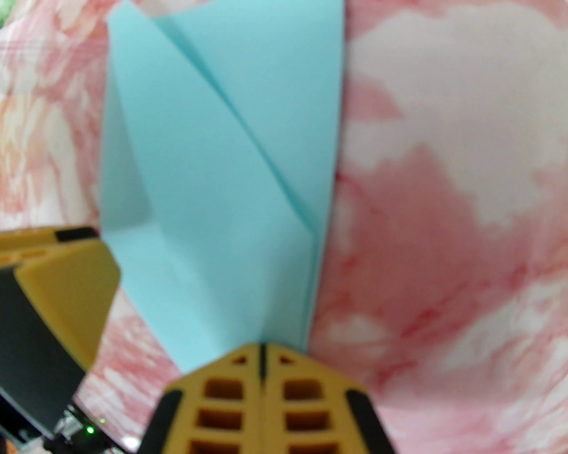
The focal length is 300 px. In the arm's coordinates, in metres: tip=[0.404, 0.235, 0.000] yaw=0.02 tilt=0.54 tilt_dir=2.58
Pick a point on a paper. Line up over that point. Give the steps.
Paper: at (213, 178)
Where the gripper would land: (278, 359)
Gap right in the picture ≈ -0.018 m
Gap up in the picture ≈ 0.060 m
Picture right, in the arm's axes = (cos(yaw), sin(yaw)) = (cos(0.02), sin(0.02)) = (1.000, 0.020)
Picture up, in the arm's axes = (-sin(yaw), cos(yaw)) = (-0.020, 1.000)
Move = gap right × picture right + gap up × picture up = -0.018 × (1.000, 0.020) + 0.060 × (-0.020, 1.000) = (-0.019, 0.060) m
New position = tip + move = (0.404, 0.235) + (-0.019, 0.060) = (0.385, 0.295) m
Length of the move = √((-0.019)² + 0.060²) = 0.063 m
Lined up to begin with (within 0.02 m)? 0.063 ≥ 0.02, so no
